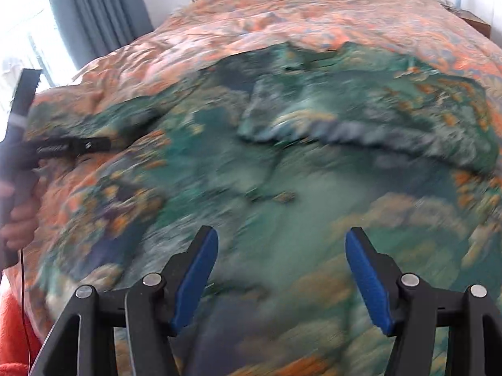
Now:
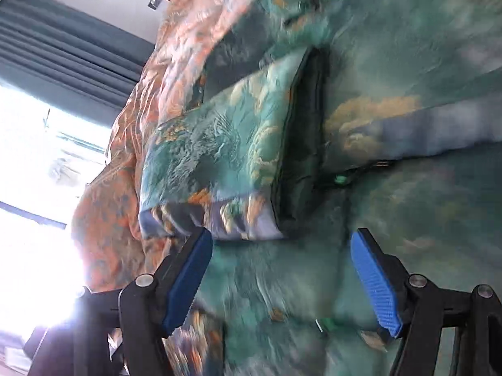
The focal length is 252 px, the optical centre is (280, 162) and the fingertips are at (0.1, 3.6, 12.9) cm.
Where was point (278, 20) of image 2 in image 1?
[282, 65]
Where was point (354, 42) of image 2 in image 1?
[319, 90]
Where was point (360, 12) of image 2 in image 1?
[329, 81]
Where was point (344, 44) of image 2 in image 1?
[313, 89]
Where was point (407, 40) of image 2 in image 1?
[344, 98]
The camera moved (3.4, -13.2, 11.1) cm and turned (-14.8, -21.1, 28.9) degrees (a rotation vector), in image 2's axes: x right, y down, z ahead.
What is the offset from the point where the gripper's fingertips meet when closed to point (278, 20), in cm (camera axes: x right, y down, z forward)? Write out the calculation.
In image 1: (282, 65)
Lens distortion: too large to triangulate
Depth by eye ≈ 25.0 cm
Right of the camera ≈ -0.3 cm
Down from the camera ≈ -16.0 cm
From the fingertips = (right, down, depth) - fingertips = (-0.3, -16.0, 25.0) - (0.1, 3.6, 12.9) = (-0.4, -19.6, 12.1) cm
Between the fingers? no
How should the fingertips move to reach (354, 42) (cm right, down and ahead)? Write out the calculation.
In image 1: (319, 90)
Lens distortion: too large to triangulate
Depth by eye ≈ 15.7 cm
Right of the camera ≈ 5.2 cm
Down from the camera ≈ -8.4 cm
From the fingertips = (right, down, depth) - fingertips = (5.2, -8.4, 15.7) - (0.1, 3.6, 12.9) = (5.1, -12.0, 2.8) cm
Between the fingers? no
